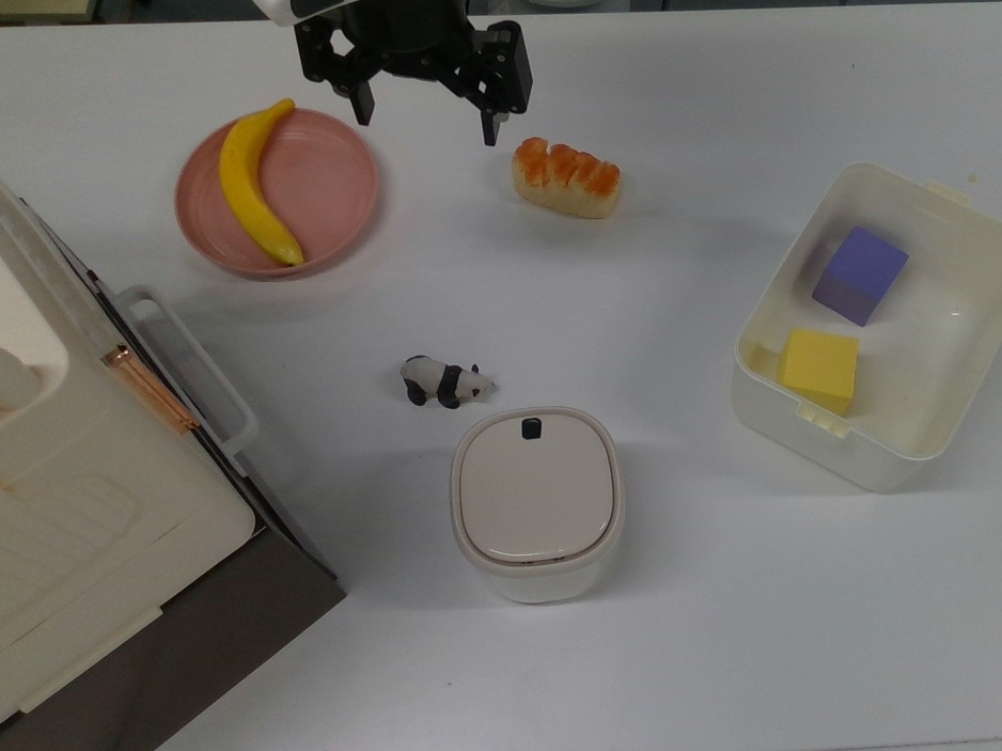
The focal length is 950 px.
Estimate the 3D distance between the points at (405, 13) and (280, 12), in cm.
7.5
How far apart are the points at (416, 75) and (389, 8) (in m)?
0.090
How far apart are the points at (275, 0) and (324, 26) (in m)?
0.124
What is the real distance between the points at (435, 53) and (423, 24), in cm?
4.9
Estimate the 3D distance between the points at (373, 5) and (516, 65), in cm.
10.7
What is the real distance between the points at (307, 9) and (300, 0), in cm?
0.8
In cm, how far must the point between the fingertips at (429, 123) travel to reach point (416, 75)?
6.6
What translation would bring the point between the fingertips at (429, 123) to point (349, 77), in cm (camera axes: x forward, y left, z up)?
-5.3, 4.2, 1.7
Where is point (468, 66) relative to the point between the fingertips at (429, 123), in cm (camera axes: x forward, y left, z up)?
-5.7, -3.8, 2.4
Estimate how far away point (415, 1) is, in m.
0.545
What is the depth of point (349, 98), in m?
0.675
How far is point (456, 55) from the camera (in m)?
0.609
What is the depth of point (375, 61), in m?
0.614
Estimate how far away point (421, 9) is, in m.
0.553
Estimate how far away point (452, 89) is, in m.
0.632
